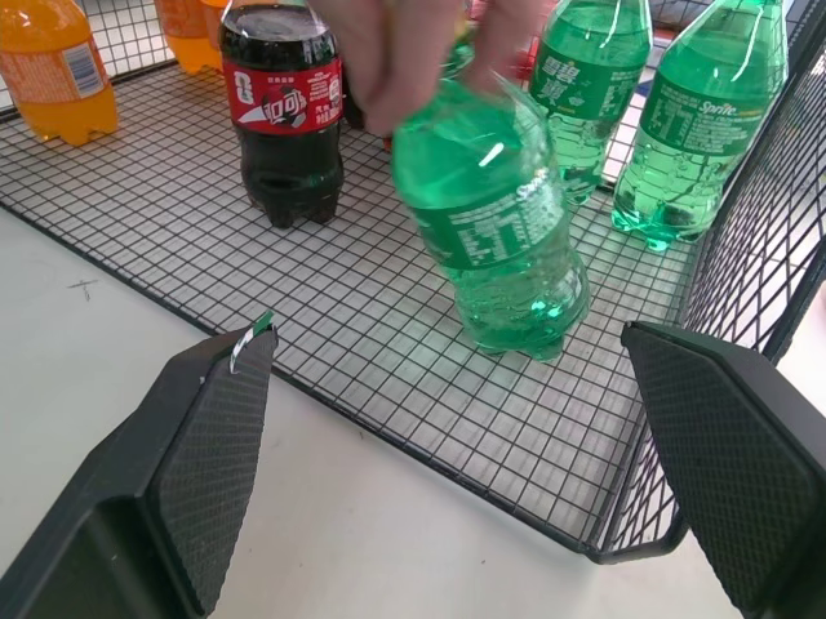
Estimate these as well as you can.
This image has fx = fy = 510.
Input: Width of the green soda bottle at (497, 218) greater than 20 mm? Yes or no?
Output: yes
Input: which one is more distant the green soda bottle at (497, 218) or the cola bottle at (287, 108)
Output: the cola bottle
